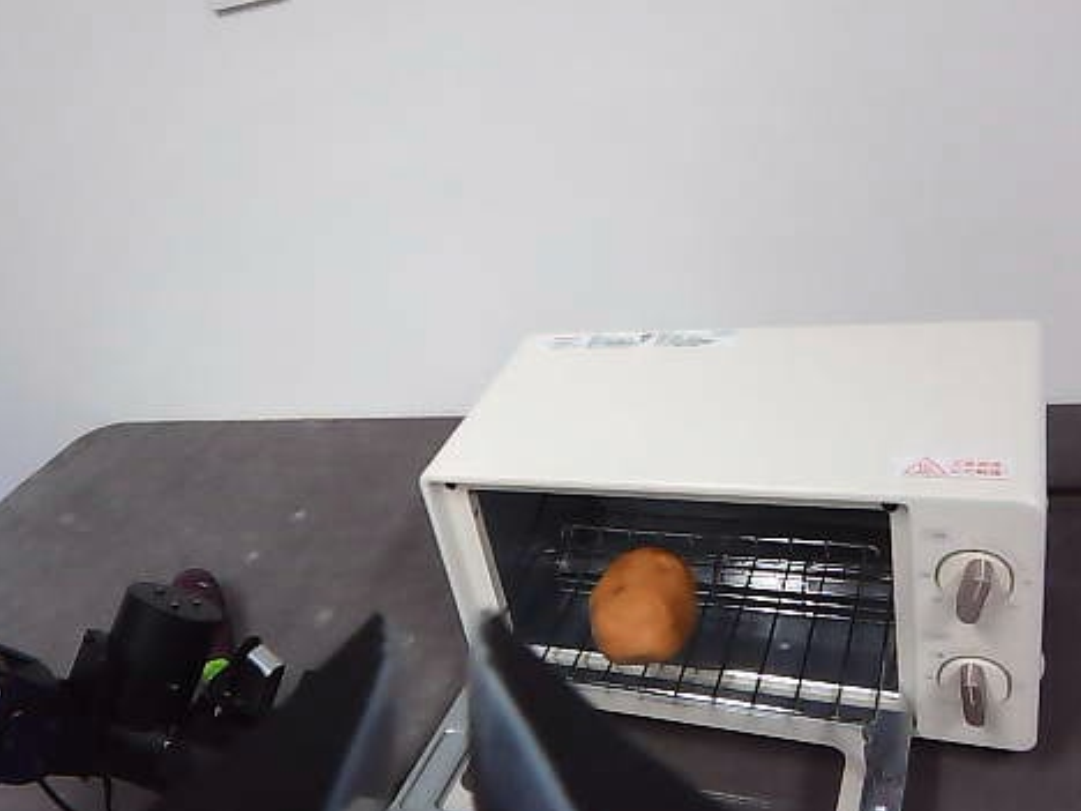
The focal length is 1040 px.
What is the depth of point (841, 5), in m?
0.830
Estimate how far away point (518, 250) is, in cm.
104.5
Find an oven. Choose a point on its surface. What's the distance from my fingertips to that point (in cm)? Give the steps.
Where the fingertips would meet: pixel (442, 636), depth ≈ 13.4 cm
Oven: pixel (844, 479), depth ≈ 57.3 cm
Ahead = object depth − fingertip depth = 57.3 − 13.4 = 43.9 cm
Right of the fingertips ≈ 22.0 cm
Down from the fingertips ≈ -0.2 cm
Total distance = √(ahead² + right² + down²) = √(43.9² + 22.0² + (-0.2)²) = 49.1 cm
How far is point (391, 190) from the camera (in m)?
1.055
